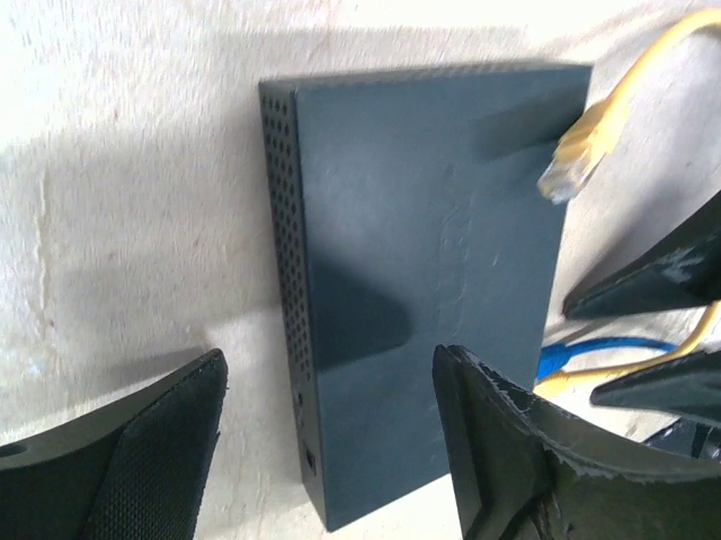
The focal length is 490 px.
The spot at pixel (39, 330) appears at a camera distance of 5.0 inches.
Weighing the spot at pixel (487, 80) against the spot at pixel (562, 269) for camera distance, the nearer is the spot at pixel (487, 80).
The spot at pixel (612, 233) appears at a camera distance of 9.2 inches.
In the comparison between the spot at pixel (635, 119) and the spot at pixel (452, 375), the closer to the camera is the spot at pixel (452, 375).
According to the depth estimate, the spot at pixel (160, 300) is 5.5 inches from the camera.
